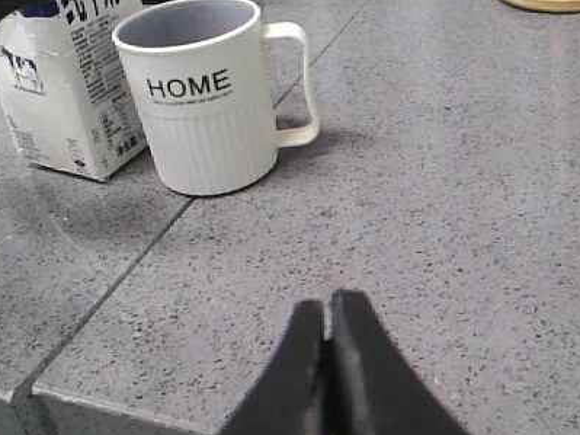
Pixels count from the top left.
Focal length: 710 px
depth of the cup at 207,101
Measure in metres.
0.387m.

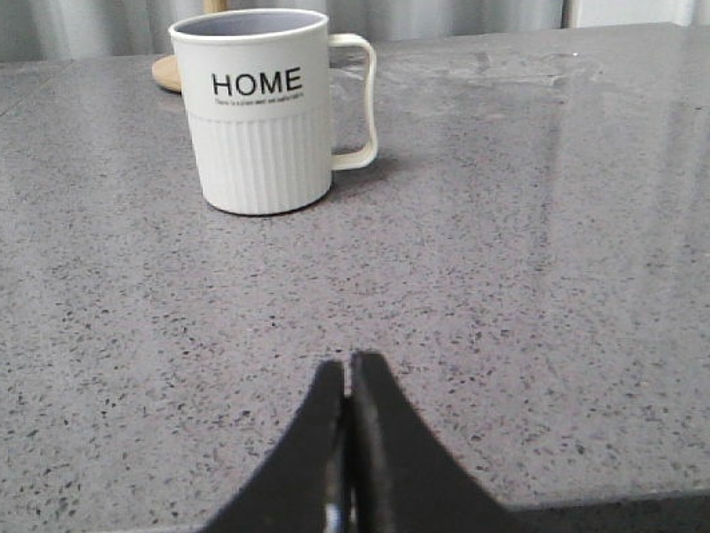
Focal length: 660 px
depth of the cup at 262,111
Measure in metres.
0.327m.

